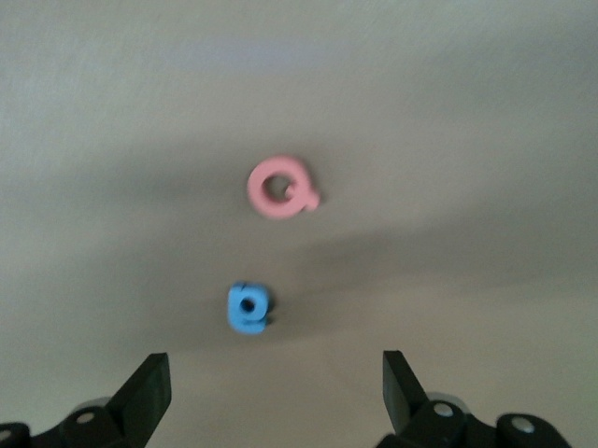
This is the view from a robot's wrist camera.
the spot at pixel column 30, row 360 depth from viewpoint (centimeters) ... 26
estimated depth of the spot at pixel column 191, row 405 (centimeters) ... 27
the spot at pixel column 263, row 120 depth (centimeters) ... 19
